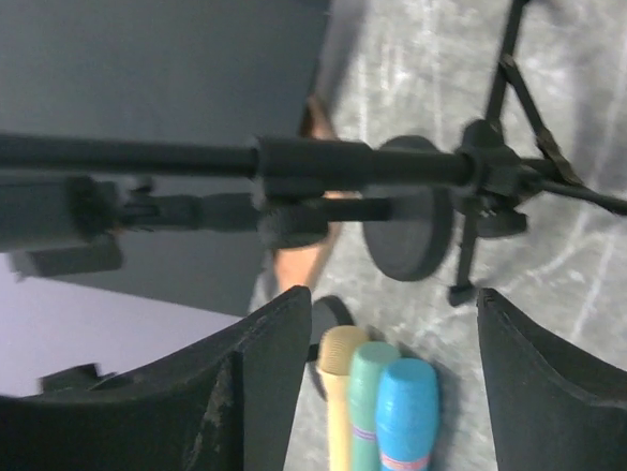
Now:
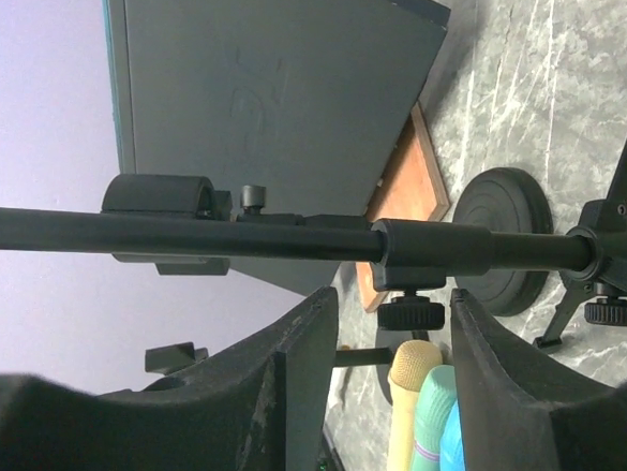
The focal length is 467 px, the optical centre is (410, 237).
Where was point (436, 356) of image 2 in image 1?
[362, 336]
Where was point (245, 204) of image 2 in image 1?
[131, 188]
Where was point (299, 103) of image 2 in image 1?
[191, 104]
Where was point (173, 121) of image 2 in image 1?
hidden
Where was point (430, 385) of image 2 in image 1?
[358, 362]
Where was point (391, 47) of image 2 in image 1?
[278, 37]
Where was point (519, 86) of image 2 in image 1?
[404, 57]
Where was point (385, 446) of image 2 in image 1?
[328, 450]
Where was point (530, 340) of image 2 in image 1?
[446, 296]
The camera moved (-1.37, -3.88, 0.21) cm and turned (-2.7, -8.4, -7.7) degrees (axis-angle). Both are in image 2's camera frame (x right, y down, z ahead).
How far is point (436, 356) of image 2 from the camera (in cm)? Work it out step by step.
In image 1: (362, 336)
Lens distortion: small
Corrected for the turn = (362, 336) rotated by (2.7, 8.4, 7.7) degrees = (419, 310)
Shift in y = 310 − 356 = -46 px
Pixels from centre = 310 − 237 = 73 px
Depth = (focal length × move down − pixels from centre × move ahead) / shift = (467 × (-3.88) − 73 × 0.21) / (-46) = (-1811.96 − 15.33) / (-46) = -1827.29 / (-46) = 39.7 cm
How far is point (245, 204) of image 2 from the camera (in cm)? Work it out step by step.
In image 1: (131, 188)
Lens distortion: small
Corrected for the turn = (131, 188) rotated by (2.7, 8.4, 7.7) degrees = (225, 140)
Shift in y = 140 − 204 = -64 px
Pixels from centre = 140 − 237 = -97 px
Depth = (focal length × move down − pixels from centre × move ahead) / shift = (467 × (-3.88) − (-97) × 0.21) / (-64) = (-1811.96 − (-20.37)) / (-64) = -1791.59 / (-64) = 28.0 cm
